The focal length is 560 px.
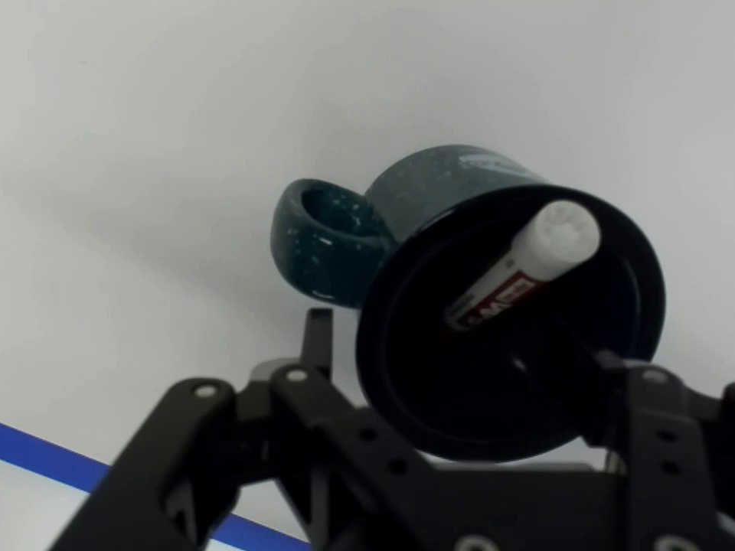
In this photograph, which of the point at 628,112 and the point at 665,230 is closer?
the point at 628,112

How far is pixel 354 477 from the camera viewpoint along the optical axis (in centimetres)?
8.6

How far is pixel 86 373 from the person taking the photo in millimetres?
274

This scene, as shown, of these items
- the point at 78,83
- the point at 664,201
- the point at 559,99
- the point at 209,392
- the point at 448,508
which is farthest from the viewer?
the point at 664,201

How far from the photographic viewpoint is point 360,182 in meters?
0.252

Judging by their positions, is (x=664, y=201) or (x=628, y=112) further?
(x=664, y=201)

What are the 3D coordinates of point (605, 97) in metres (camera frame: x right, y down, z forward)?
(0.103, -0.077, 0.250)

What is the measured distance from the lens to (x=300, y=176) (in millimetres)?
248

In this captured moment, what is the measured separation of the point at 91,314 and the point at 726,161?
305mm

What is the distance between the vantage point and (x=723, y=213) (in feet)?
0.923

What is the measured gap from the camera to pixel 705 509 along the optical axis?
7.9 cm

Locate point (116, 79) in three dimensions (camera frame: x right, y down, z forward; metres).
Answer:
(-0.102, -0.079, 0.222)

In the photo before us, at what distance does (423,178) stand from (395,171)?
30mm

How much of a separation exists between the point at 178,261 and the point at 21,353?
94 millimetres

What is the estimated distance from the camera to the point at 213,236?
0.832ft

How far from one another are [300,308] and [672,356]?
0.203 m

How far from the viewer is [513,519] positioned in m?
0.085

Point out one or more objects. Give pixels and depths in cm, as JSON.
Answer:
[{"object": "red label", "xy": [508, 296], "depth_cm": 18.9}]
